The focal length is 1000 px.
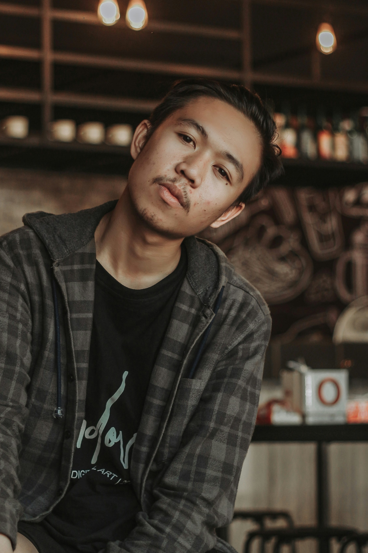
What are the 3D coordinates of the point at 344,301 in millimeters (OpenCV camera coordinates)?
(1105, 172, 6921)

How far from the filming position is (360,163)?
18.4 feet

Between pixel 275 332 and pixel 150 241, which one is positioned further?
pixel 275 332

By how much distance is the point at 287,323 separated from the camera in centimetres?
674

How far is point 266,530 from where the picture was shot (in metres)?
3.10

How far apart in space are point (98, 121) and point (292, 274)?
2.00m

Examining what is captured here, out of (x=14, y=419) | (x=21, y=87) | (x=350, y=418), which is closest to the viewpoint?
(x=14, y=419)

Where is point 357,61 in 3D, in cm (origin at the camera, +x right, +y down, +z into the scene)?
(119, -147, 691)

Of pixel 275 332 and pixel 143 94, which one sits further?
pixel 275 332

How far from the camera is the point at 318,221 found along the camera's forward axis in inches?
270

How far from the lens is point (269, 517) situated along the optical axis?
140 inches

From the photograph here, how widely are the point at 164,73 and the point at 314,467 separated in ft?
7.10

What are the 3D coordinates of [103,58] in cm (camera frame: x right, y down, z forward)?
(-41, -111, 508)

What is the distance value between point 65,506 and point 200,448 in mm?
231

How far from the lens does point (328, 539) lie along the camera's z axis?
3.15 meters

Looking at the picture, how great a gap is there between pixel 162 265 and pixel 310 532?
1.68m

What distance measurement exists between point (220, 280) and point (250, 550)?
3.32 meters

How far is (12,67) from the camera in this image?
5.02 metres

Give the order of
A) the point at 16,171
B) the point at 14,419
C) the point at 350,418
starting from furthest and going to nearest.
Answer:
the point at 16,171, the point at 350,418, the point at 14,419

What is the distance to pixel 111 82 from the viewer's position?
5.40 meters

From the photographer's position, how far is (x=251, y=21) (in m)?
6.47

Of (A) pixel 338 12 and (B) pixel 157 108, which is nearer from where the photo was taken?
(B) pixel 157 108

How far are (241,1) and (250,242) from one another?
175 centimetres
